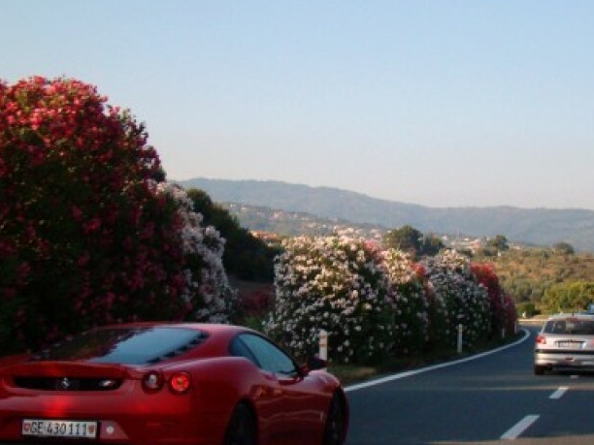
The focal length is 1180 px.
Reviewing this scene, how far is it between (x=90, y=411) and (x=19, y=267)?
4118 millimetres

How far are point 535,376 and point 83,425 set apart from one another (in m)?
17.6

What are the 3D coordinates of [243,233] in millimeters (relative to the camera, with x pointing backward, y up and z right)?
(-78079, -705, -3532)

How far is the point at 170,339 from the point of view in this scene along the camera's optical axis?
9159mm

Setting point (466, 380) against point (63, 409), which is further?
point (466, 380)

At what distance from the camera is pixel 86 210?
14.3 metres

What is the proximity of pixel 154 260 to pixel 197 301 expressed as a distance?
242cm

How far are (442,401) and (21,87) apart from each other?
7.44 metres

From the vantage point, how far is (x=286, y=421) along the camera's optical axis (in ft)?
31.8

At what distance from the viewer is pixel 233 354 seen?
9254 mm

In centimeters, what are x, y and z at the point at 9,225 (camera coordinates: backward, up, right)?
(-1338, -3, -321)

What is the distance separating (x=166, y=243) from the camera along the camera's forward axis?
15775mm

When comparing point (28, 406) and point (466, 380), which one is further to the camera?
point (466, 380)

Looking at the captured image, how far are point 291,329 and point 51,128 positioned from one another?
47.8ft

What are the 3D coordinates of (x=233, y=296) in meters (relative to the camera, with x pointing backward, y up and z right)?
(-22.56, -1.40, -1.20)

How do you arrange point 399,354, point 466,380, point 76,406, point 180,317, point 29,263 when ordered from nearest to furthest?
point 76,406
point 29,263
point 180,317
point 466,380
point 399,354

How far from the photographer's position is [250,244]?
7932 cm

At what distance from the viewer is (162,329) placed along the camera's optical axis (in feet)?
31.1

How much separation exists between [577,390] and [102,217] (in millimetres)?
9671

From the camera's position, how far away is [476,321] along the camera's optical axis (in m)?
48.9

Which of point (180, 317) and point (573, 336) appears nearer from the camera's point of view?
point (180, 317)

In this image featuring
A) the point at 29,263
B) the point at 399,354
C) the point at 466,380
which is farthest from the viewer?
the point at 399,354

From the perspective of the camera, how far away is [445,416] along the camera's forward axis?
48.9 feet
